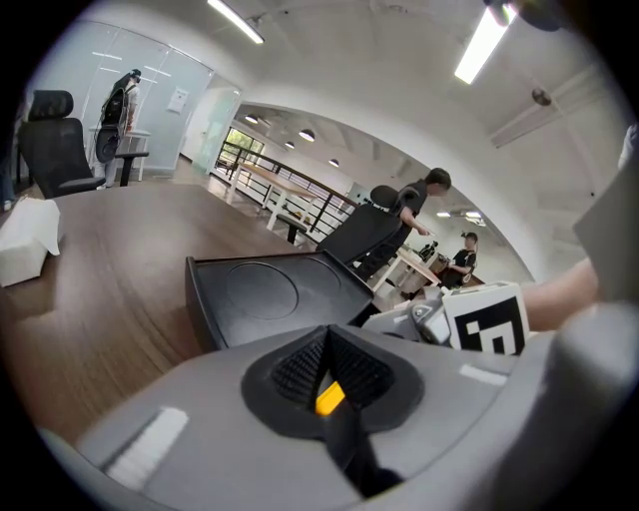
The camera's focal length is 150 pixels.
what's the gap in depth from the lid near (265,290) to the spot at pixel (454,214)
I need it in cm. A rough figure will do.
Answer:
358 centimetres
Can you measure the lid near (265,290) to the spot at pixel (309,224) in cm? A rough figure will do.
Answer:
289 centimetres
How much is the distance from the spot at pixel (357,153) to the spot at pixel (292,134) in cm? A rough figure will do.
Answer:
213 centimetres
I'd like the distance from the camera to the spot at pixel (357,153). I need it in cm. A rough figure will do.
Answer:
363 centimetres
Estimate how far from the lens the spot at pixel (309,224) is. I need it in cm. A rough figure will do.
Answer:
296 centimetres
